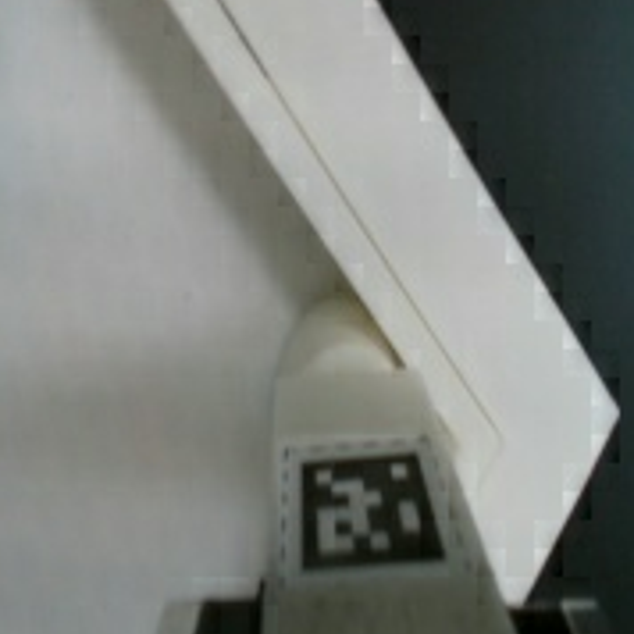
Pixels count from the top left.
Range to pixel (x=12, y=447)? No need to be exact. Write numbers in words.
one hundred forty-seven millimetres

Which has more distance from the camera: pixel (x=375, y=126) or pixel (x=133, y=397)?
pixel (x=133, y=397)

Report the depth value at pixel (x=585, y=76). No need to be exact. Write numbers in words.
one hundred forty-seven millimetres

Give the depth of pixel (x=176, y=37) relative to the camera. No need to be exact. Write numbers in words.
one hundred thirty-six millimetres

